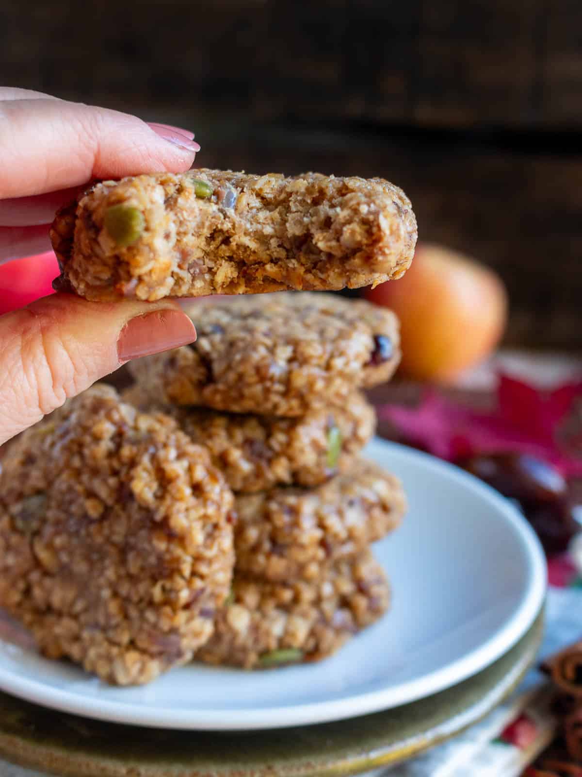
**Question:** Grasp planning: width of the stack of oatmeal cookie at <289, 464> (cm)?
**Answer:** About 6.7 cm

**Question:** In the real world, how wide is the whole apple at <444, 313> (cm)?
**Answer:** About 6.4 cm

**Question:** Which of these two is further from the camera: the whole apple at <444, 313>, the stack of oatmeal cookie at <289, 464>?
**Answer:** The whole apple

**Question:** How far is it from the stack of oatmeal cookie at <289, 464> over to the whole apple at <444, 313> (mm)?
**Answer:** About 280 mm

